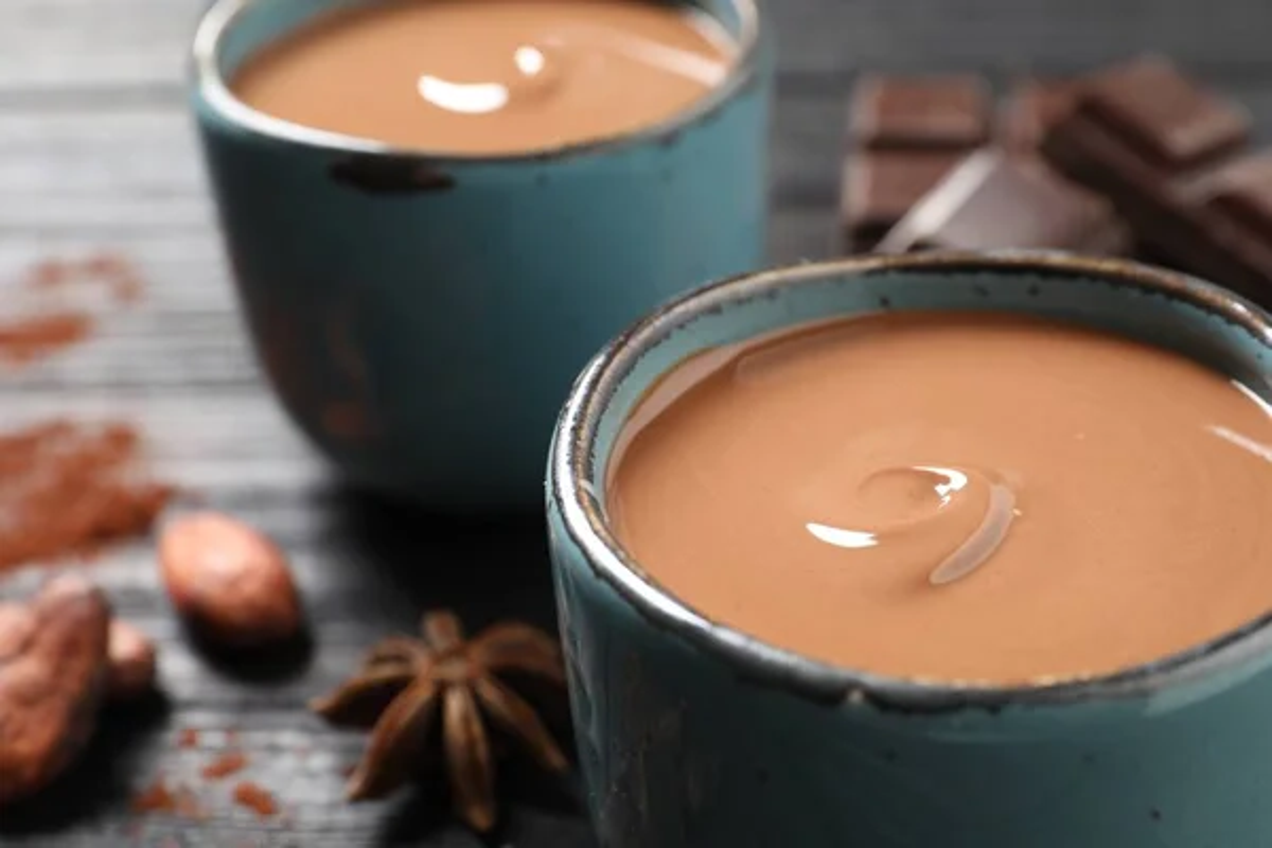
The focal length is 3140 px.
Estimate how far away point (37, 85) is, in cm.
51.0
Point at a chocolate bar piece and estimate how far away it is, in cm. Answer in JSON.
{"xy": [1008, 210], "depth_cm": 43.0}
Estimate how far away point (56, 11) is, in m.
0.54
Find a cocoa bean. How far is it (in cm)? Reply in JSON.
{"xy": [230, 581], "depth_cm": 37.0}
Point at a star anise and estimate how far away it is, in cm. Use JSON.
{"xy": [458, 704], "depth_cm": 35.1}
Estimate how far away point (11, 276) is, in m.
0.45
